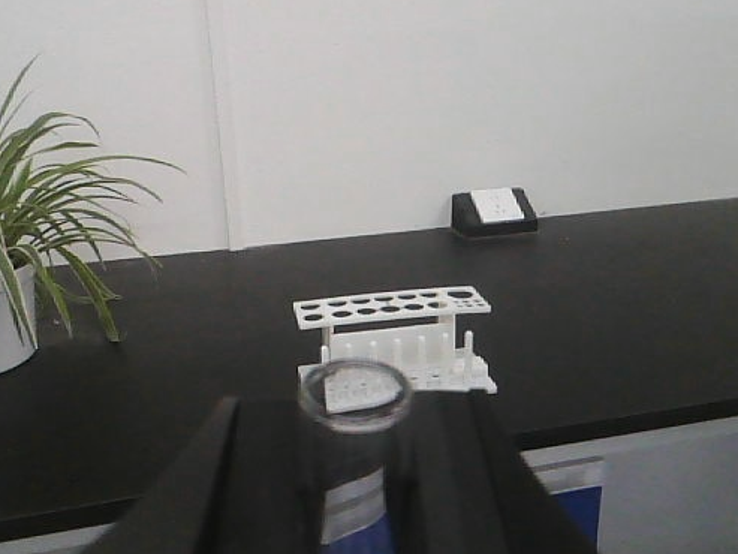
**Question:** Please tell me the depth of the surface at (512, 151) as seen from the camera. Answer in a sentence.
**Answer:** The z-distance from the camera to the surface at (512, 151) is 143.6cm.

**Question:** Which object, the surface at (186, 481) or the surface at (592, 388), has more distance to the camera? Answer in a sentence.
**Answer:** Comparing how far the surface at (186, 481) and the surface at (592, 388) are from the camera, the farther is the surface at (592, 388).

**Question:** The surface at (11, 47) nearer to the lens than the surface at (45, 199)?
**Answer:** No.

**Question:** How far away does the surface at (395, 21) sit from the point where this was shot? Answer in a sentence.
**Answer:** The distance from the camera to the surface at (395, 21) comes out to 129.8cm.

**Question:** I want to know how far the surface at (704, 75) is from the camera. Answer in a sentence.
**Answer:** The z-distance from the camera to the surface at (704, 75) is 148.4cm.

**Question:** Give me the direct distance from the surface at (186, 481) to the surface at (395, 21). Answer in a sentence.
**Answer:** Between the surface at (186, 481) and the surface at (395, 21), the distance is 129.9cm.

